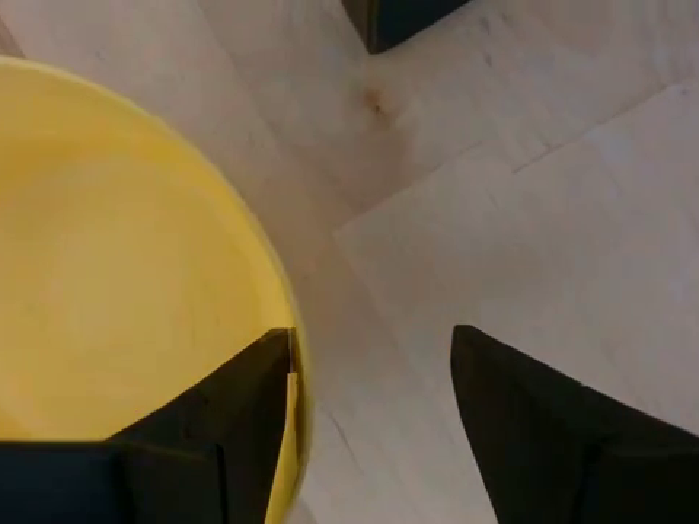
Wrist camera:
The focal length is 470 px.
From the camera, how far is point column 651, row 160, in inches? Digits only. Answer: 4.5
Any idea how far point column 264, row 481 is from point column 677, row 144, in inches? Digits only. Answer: 4.6
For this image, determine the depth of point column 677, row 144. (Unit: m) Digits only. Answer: 0.113
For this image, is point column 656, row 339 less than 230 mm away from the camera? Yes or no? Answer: Yes
